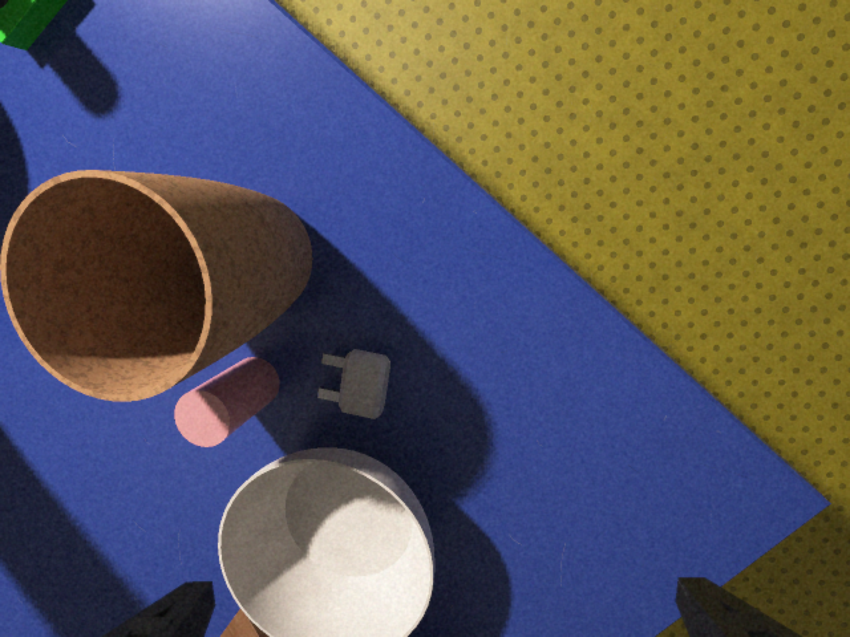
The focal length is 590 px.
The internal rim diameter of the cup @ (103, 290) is 8.6 centimeters.
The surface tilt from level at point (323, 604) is 62 deg.
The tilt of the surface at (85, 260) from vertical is 2 deg.
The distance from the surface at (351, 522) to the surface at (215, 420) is 11.9 centimeters.
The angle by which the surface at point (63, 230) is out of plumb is 1 deg.
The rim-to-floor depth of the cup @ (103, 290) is 13.0 centimeters.
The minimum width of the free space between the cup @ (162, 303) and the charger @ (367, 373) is 3.4 centimeters.
